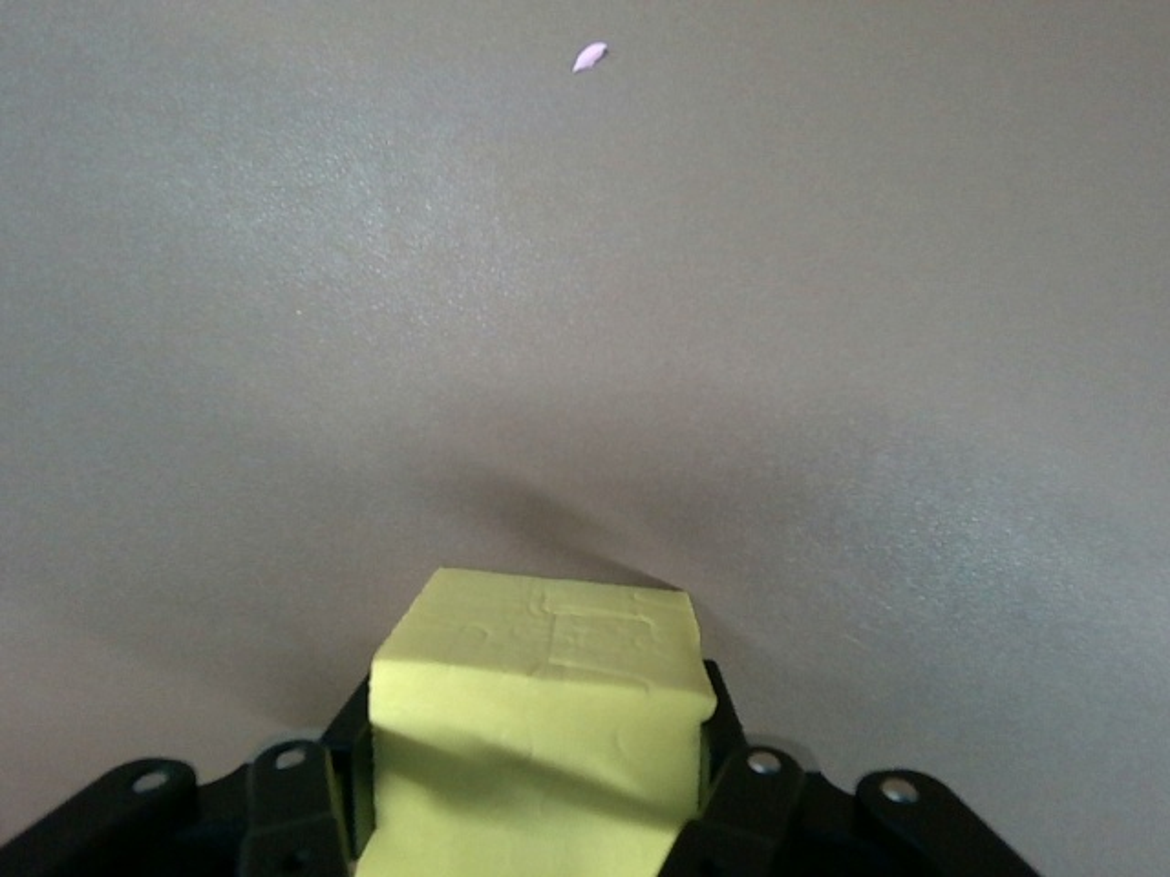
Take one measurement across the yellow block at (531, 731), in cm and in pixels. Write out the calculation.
Actual size ~ 5.8 cm
Edge pixels: (372, 720), (698, 744)
Size in pixels = sqrt((698 - 372)**2 + (744 - 720)**2) = 327 px
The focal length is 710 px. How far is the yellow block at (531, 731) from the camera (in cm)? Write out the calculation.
Distance from the camera = focal length * actual size / size in pixels = 710 * 5.8 / 327 = 12.6 cm
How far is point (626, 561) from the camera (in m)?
0.183
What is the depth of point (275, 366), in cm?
17.6
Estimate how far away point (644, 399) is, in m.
0.178
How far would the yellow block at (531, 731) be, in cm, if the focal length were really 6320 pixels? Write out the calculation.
Distance from the camera = focal length * actual size / size in pixels = 6320 * 5.8 / 327 = 112.1 cm
